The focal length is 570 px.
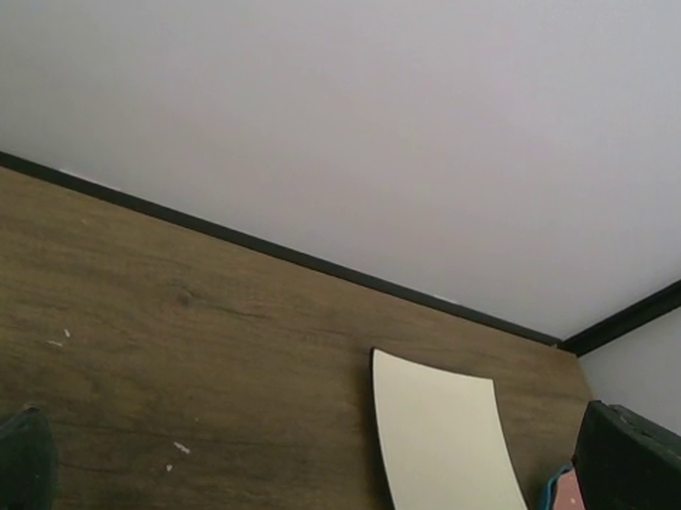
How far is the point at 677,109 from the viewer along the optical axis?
2.046 feet

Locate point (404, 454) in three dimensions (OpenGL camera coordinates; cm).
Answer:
(6.6, -20.9, -60.4)

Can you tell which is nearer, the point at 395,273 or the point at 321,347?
the point at 321,347

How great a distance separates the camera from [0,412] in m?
0.395

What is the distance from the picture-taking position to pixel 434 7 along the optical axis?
483 millimetres

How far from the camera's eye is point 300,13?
467 mm

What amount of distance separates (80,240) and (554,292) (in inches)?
27.62

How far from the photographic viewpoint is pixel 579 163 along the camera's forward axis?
0.671 metres

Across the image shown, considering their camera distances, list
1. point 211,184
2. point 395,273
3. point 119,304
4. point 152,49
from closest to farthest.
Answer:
point 152,49
point 119,304
point 211,184
point 395,273

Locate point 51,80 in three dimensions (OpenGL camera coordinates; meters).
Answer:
(-0.255, 0.154, -0.479)

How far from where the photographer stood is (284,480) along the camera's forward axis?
514 mm

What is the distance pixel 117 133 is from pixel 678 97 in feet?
1.916

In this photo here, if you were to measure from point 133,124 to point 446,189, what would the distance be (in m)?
0.356

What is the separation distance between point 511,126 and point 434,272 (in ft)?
0.867

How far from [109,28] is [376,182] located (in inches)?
12.66

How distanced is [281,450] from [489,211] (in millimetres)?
388

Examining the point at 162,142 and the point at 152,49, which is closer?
the point at 152,49

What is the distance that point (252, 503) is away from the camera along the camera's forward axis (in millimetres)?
482

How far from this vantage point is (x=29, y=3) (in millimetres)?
423

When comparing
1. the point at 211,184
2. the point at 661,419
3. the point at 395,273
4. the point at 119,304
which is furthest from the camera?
the point at 661,419

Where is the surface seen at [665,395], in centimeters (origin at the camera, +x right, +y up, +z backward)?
(51.5, -22.2, -92.5)

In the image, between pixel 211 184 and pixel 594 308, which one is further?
pixel 594 308

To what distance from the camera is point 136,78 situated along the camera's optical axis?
0.493 metres
